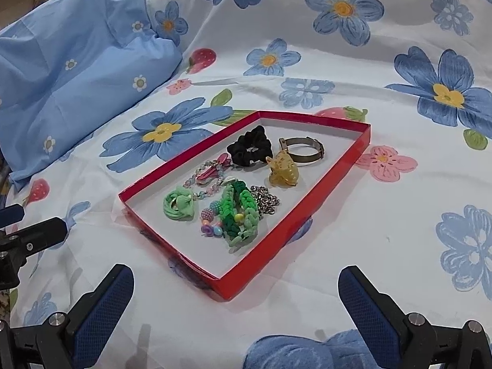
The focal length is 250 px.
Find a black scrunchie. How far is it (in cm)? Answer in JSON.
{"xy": [257, 139], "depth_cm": 34.6}
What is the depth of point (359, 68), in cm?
43.7
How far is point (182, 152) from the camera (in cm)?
35.6
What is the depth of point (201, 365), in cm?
11.4
